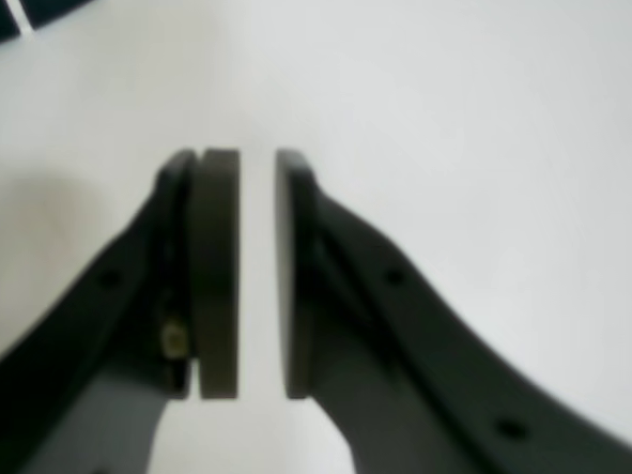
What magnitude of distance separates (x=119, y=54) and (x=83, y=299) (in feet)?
0.394

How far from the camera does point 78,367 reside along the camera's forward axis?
2.53 inches

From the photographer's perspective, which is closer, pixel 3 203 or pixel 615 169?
pixel 3 203

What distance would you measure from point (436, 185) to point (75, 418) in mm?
169

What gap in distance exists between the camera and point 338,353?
0.088 meters

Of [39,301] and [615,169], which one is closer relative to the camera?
[39,301]

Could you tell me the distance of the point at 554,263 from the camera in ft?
0.747

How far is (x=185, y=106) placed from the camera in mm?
180

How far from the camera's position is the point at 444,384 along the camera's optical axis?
66 mm

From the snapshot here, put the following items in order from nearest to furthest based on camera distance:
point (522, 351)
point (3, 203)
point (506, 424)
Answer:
1. point (506, 424)
2. point (3, 203)
3. point (522, 351)

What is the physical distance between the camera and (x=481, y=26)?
0.223 m

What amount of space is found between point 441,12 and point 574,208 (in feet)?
0.292

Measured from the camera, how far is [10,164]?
0.159 metres

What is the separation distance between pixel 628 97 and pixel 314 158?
5.41 inches

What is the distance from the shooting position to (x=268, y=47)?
19.2 cm

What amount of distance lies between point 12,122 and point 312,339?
119mm

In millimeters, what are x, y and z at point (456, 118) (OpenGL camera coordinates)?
(49, 43, -216)

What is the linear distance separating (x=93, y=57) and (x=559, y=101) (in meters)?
0.172

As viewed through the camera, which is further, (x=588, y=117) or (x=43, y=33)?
(x=588, y=117)

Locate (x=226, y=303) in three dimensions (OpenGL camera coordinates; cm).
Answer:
(-1.4, -1.0, -9.2)

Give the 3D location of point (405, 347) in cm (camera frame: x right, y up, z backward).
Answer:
(1.0, -1.3, -7.1)

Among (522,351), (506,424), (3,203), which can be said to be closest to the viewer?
(506,424)

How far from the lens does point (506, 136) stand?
0.733ft
